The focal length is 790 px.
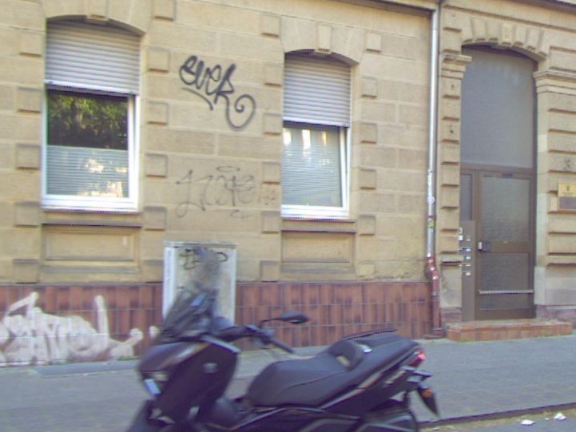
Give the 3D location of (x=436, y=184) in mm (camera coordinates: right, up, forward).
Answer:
(2039, 411, 10648)

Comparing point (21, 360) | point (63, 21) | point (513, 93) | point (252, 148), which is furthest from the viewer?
point (513, 93)

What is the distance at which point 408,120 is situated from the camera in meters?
10.7

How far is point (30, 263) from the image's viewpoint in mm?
8545

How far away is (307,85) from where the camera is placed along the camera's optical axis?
10.3 metres

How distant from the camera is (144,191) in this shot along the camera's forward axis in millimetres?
9110

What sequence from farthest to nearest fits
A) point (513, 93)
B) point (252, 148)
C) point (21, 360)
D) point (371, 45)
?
point (513, 93) → point (371, 45) → point (252, 148) → point (21, 360)

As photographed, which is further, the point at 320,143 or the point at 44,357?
the point at 320,143

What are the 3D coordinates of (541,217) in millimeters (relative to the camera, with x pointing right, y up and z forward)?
(3772, -24, 11541)

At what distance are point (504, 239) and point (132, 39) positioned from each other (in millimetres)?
5884

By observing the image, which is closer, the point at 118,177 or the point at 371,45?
the point at 118,177

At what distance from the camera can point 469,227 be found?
36.7ft

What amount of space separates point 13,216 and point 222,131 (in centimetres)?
256

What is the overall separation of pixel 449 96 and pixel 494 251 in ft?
7.83

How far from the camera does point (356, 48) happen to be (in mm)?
10438

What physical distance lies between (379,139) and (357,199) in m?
0.84

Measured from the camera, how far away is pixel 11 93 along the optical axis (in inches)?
335

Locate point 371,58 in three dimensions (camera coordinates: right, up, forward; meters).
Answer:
(1.12, 2.01, 10.44)

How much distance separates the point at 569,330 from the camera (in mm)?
10827

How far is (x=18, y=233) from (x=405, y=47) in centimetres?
553

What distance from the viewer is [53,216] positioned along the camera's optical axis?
862cm

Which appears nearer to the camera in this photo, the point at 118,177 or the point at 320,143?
the point at 118,177

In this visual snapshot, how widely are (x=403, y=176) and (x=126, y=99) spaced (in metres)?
3.75
